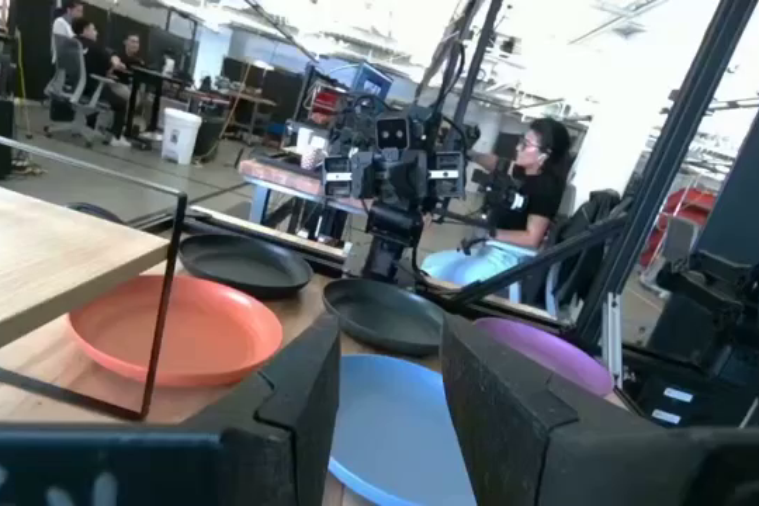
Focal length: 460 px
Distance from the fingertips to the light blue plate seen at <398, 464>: 30.9 centimeters.
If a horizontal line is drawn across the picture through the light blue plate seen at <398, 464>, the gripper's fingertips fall above it.
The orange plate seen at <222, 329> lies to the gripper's left.
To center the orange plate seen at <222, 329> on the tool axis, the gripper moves 15.5 centimeters to the left and 18.6 centimeters down.
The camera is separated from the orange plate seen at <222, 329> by 49.2 centimeters.
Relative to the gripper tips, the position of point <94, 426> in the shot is lower.
